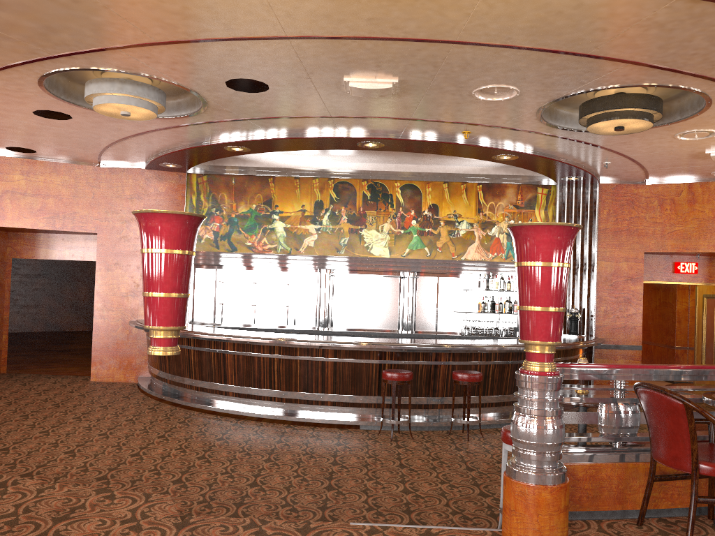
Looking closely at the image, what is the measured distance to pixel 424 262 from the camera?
1040 centimetres

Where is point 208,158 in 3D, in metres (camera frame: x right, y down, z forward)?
(-2.23, -1.76, 9.25)

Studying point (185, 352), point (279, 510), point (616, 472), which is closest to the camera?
point (616, 472)

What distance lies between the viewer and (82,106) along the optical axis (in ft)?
22.8

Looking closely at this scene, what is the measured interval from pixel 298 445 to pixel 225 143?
4.10m

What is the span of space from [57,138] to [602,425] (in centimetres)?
796

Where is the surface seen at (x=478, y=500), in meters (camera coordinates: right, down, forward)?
(0.98, 1.80, 4.99)

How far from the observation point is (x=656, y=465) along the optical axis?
3592 mm

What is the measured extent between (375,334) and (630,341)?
4.15 metres

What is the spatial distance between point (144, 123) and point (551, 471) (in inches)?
253

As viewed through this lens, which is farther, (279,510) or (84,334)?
(84,334)

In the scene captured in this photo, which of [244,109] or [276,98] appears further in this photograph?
[244,109]

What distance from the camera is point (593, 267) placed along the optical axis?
10.1 metres

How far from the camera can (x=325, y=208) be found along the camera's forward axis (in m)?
10.5

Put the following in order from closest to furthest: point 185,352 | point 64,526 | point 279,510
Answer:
point 64,526 → point 279,510 → point 185,352

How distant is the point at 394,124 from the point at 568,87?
2.13 m

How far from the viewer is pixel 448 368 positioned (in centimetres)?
763

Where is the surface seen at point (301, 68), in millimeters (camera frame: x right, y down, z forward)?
(-499, -1850, 5491)

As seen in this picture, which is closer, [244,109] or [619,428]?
[619,428]

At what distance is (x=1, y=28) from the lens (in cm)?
487

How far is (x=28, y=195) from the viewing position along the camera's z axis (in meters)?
9.84

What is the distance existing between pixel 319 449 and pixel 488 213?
5587mm

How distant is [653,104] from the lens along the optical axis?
6.05 m
